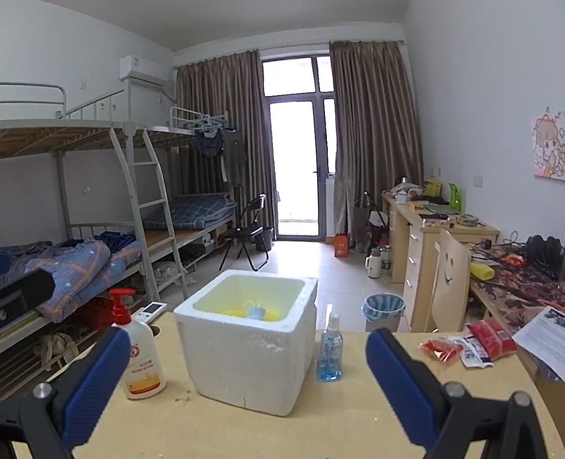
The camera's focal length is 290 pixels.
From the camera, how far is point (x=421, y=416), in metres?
0.065 metres or so.
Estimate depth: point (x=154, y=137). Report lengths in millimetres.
The depth is 2489 millimetres.
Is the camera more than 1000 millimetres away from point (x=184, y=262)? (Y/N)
Y.
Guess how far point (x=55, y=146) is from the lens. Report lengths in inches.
The camera is 69.4 inches from point (x=55, y=146).
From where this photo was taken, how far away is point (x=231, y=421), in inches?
Roughly 13.6 inches from the viewpoint.
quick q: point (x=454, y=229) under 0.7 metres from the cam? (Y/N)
N.
